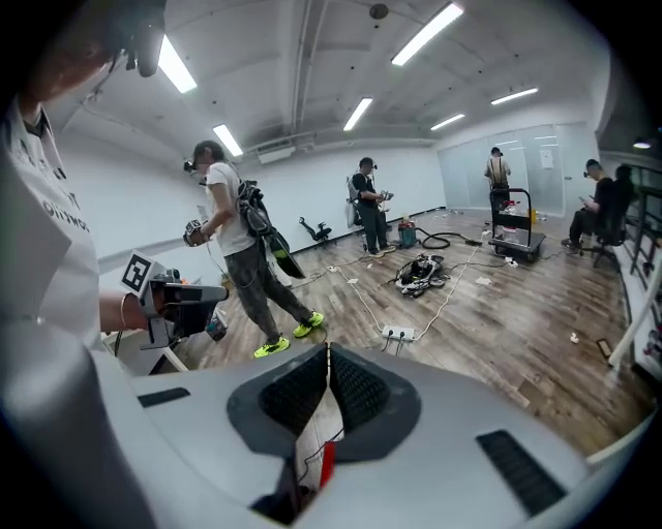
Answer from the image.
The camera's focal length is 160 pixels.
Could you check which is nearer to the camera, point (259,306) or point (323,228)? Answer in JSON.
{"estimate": "point (259,306)"}
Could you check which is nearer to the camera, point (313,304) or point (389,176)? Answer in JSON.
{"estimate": "point (313,304)"}
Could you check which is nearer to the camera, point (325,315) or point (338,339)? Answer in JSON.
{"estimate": "point (338,339)"}
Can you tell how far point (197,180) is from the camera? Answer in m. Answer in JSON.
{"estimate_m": 3.14}
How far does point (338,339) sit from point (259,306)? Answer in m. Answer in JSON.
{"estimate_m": 0.67}
